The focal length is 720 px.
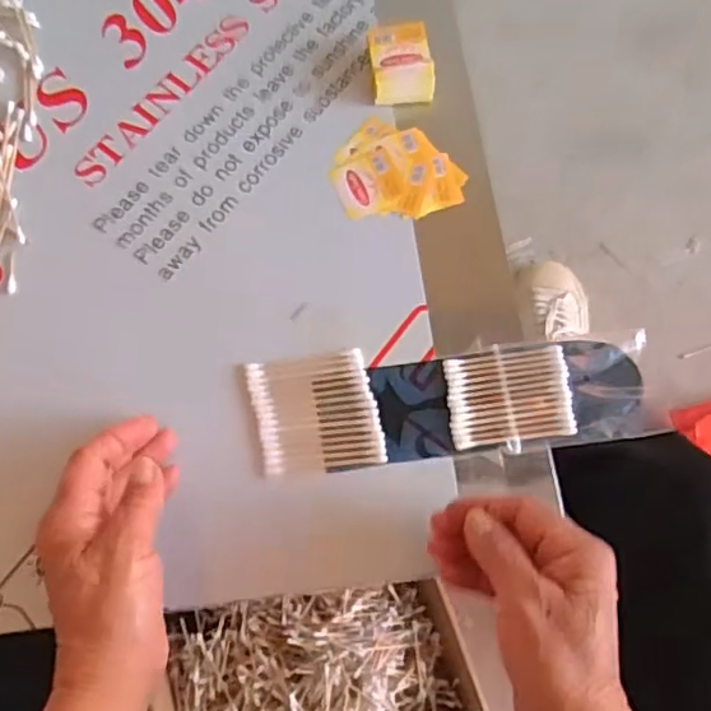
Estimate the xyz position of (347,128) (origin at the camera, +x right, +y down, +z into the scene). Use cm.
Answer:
(-0.6, -15.4, 48.9)

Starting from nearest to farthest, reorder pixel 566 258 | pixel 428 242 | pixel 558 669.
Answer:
pixel 558 669, pixel 428 242, pixel 566 258

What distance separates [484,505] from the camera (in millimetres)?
369

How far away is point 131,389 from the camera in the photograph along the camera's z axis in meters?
0.440

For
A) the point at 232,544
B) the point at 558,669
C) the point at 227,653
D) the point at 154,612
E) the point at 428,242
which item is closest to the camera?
the point at 558,669

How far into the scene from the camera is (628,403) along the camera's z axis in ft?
1.400

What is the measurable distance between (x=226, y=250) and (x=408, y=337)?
0.428ft

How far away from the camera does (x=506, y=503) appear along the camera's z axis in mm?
363

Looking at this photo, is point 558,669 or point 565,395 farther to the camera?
point 565,395

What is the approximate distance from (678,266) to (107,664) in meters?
0.866

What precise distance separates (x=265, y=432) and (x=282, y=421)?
0.039ft

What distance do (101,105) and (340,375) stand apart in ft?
0.858

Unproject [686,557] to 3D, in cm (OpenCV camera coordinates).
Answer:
(20.4, 12.5, 44.5)

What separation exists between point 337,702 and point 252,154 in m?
0.539

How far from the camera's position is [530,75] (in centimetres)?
102.6

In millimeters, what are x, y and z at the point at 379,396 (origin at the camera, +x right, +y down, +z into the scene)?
(14, 25, 436)

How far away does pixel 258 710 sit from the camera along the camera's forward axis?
74.6 centimetres

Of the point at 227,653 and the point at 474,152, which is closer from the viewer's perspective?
the point at 474,152

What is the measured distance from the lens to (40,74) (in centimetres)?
51.1

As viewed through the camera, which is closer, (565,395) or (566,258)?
(565,395)

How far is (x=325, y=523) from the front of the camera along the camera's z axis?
439mm

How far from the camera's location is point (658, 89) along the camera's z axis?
3.170ft

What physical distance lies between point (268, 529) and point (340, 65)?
0.322 meters
